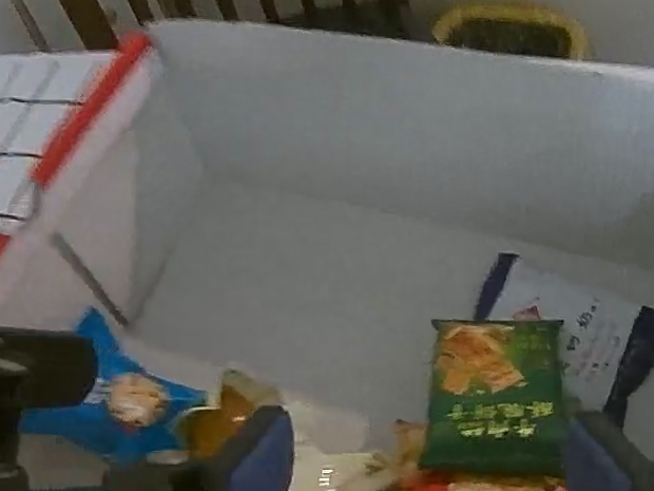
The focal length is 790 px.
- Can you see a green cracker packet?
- yes
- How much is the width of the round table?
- round table not visible
